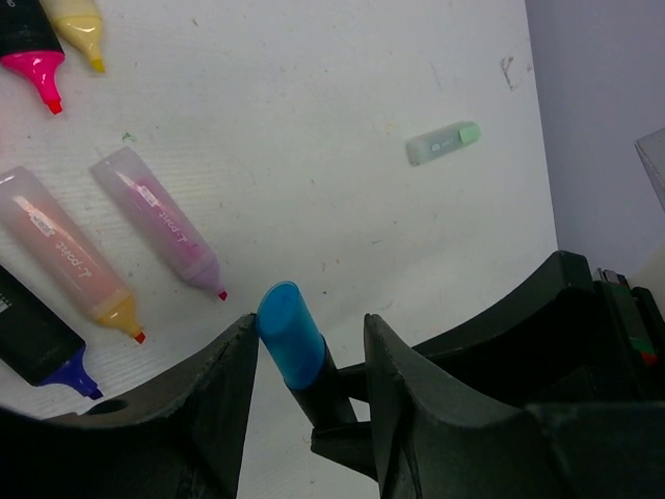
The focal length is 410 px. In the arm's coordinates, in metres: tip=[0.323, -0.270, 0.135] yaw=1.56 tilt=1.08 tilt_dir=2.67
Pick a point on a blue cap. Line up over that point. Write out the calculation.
Blue cap: at (289, 333)
Where the gripper would land: (309, 318)
Offset right in the image ≈ -0.011 m
Offset up in the image ≈ -0.004 m
Image right, in the arm's axes = (cos(yaw), sin(yaw)) = (cos(1.56), sin(1.56)) = (0.011, 1.000)
Image up, in the arm's axes = (-sin(yaw), cos(yaw)) = (-1.000, 0.011)
Move = offset right * image right + offset up * image up = -0.011 * (0.011, 1.000) + (-0.004) * (-1.000, 0.011) = (0.004, -0.011) m
New position = tip + move = (0.323, -0.270) + (0.004, -0.011) = (0.327, -0.281) m
Length of the move = sqrt(0.004^2 + (-0.011)^2) = 0.012 m
Already lined up (within 0.02 m)? 0.012 < 0.02, so yes
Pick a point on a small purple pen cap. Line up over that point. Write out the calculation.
Small purple pen cap: at (73, 374)
Where the gripper would land: (309, 318)
Offset right in the image ≈ -0.061 m
Offset up in the image ≈ -0.032 m
Image right, in the arm's axes = (cos(yaw), sin(yaw)) = (cos(1.56), sin(1.56)) = (0.011, 1.000)
Image up, in the arm's axes = (-sin(yaw), cos(yaw)) = (-1.000, 0.011)
Move = offset right * image right + offset up * image up = -0.061 * (0.011, 1.000) + (-0.032) * (-1.000, 0.011) = (0.031, -0.061) m
New position = tip + move = (0.323, -0.270) + (0.031, -0.061) = (0.354, -0.331) m
Length of the move = sqrt(0.031^2 + (-0.061)^2) = 0.068 m
Already lined up (within 0.02 m)? 0.068 >= 0.02, so no
